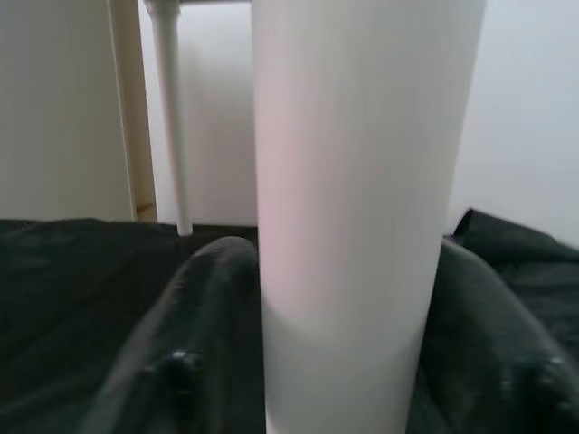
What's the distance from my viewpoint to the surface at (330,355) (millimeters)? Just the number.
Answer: 65
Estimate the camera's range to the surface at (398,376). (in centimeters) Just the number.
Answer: 6.9
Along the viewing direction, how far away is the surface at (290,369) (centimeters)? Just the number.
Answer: 7.0
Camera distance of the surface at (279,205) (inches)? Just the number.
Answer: 2.4
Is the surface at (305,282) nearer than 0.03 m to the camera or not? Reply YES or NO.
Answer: NO.
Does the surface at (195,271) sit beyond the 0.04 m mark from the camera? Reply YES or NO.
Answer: YES.
